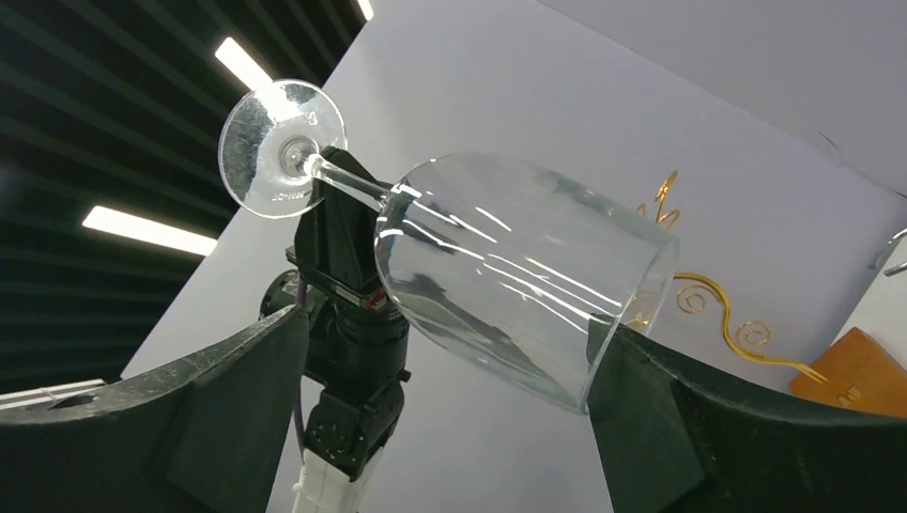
The separation between the fingertips and the goblet at 524,264 measures 1.3 in.
